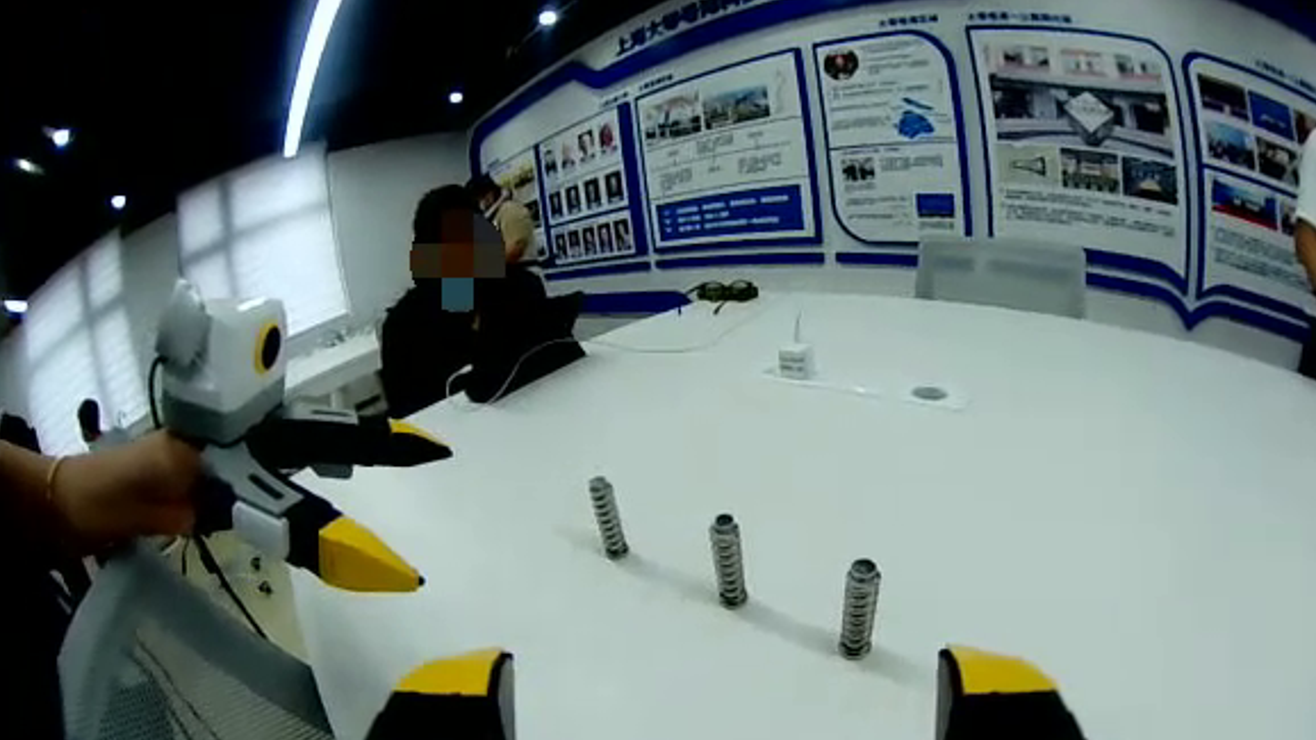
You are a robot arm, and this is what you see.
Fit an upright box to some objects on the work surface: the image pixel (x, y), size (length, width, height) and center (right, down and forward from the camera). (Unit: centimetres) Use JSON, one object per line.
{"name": "metal spring", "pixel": [861, 590], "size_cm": [1.6, 0.9, 5.5], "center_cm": [9.1, 11.3, 18.5]}
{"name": "metal spring", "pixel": [725, 533], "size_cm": [1.4, 1.2, 5.3], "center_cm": [3.8, 10.6, 24.1]}

